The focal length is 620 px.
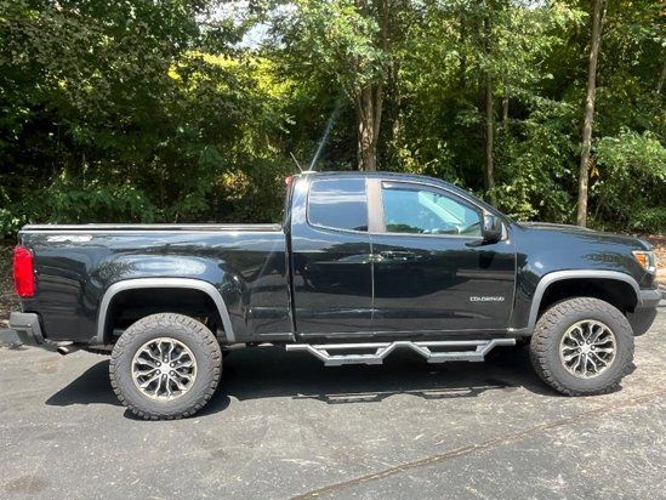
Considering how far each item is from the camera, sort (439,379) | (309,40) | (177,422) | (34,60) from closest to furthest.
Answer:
(177,422) < (439,379) < (309,40) < (34,60)

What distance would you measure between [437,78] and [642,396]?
334 inches

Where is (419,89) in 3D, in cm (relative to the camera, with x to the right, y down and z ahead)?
(171, -319, 1230)

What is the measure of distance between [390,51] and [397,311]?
6.68m

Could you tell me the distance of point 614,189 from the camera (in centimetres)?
1267

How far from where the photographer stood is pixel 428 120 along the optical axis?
41.5ft

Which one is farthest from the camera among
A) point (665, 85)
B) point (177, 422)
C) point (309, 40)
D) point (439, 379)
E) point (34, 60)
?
point (665, 85)

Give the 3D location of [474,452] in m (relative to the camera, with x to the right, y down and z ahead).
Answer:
(0.88, 1.25, 3.78)

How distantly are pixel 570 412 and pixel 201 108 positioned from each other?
7610mm

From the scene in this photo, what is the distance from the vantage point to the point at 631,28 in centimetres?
1117

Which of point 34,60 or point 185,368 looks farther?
point 34,60

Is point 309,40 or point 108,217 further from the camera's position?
point 108,217

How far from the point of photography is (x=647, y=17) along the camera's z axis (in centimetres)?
1169

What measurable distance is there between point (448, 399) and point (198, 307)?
2.09 metres

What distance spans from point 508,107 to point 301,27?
6.18 m

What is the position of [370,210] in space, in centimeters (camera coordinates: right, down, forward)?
(29, -30, 478)

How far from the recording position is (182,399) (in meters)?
4.43

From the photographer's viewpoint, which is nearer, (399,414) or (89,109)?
(399,414)

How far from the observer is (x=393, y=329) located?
4720mm

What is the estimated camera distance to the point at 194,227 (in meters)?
4.60

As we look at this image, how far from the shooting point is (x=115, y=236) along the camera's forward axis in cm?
447

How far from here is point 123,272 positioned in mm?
4401

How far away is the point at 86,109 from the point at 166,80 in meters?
1.39
